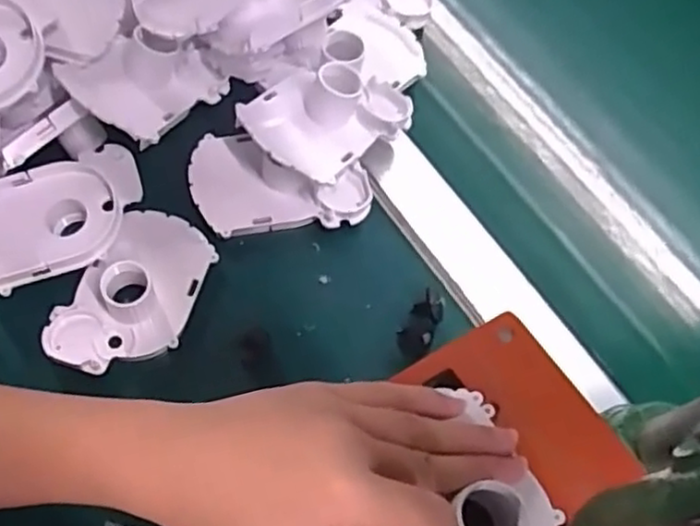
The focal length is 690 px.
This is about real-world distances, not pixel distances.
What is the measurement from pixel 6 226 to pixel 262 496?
240mm

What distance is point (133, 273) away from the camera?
36.7cm

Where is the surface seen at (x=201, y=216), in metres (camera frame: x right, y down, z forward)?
(-0.087, -0.027, 0.401)

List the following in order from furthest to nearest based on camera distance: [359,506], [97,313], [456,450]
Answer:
[97,313]
[456,450]
[359,506]

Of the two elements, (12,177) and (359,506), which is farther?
(12,177)

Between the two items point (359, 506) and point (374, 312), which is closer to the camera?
point (359, 506)

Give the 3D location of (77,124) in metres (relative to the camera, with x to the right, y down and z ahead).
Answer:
(-0.158, -0.080, 0.390)

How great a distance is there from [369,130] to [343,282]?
3.57 inches

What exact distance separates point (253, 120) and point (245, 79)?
43 mm

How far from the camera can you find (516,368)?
0.322 meters

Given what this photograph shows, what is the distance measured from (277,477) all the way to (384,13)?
1.125 ft

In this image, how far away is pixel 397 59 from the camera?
0.467 m

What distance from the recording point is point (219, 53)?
429mm

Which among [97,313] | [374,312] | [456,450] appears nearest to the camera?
[456,450]

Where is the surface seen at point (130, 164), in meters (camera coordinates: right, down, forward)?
(-0.127, -0.057, 0.392)

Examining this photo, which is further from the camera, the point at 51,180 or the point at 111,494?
the point at 51,180

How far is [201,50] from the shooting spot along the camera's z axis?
43.8 cm

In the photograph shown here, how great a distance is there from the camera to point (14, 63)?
361 millimetres

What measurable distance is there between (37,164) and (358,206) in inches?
7.32

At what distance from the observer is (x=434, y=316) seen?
1.287 ft

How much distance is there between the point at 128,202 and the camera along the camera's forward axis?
38.2cm

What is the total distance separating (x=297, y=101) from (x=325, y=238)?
0.265 ft

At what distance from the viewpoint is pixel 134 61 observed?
412mm
